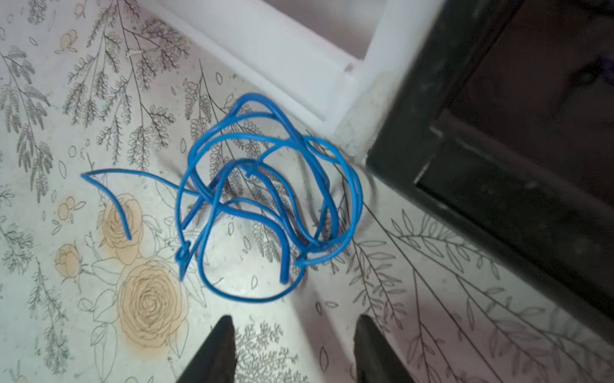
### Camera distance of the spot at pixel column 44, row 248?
159 millimetres

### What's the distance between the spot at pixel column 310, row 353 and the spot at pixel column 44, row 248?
158 millimetres

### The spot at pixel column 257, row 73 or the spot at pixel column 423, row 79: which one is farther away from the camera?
The spot at pixel column 257, row 73

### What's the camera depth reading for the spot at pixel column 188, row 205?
140 millimetres

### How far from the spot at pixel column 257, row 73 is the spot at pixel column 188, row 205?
73 millimetres

